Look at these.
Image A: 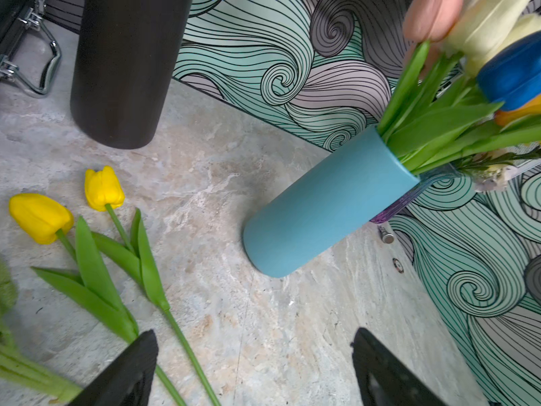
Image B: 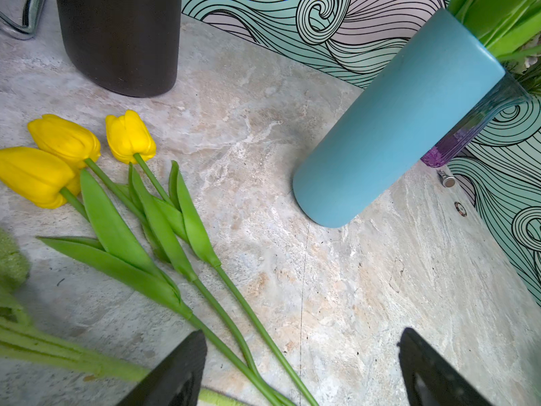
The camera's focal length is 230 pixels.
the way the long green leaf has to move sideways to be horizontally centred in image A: right.
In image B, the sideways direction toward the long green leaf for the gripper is left.
